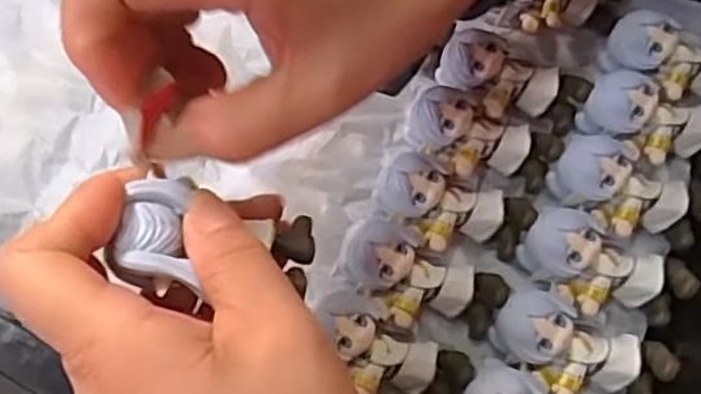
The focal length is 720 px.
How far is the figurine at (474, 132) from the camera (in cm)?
30.8
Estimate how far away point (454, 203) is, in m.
0.28
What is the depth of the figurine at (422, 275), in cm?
29.1
